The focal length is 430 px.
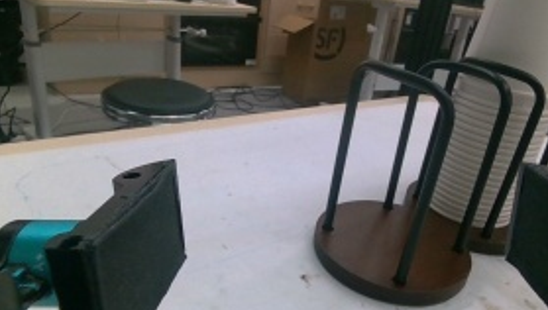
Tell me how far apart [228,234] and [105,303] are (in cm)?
23.0

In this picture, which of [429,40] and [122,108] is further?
[429,40]

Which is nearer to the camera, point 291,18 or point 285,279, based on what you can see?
point 285,279

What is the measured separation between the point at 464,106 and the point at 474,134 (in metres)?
0.022

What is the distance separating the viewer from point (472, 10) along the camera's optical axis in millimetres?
2670

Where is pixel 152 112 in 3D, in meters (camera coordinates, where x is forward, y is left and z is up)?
(1.141, 0.313, 0.108)

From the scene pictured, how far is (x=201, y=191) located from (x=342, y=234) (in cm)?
12.4

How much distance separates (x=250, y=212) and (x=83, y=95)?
2.264 m

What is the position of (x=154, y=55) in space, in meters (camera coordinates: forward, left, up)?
(2.335, 0.626, 0.519)

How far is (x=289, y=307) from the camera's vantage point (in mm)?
237

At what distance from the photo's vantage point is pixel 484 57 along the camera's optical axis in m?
0.289

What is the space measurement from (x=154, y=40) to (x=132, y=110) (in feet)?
4.317

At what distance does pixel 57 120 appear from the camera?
2.102 m

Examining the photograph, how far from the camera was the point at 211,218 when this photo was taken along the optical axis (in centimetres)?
31.4

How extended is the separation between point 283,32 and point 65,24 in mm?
1404

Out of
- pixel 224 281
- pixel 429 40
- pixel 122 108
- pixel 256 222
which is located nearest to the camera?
pixel 224 281

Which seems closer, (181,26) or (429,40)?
(429,40)

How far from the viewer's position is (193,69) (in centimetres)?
283.3

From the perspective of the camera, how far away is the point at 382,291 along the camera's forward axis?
0.799 feet

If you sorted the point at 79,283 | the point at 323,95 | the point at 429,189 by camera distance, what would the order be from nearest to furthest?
the point at 79,283
the point at 429,189
the point at 323,95

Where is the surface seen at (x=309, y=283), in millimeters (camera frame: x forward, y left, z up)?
(257, -22, -79)

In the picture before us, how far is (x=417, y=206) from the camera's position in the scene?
225 mm

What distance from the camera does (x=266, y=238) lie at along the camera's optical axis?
0.297m
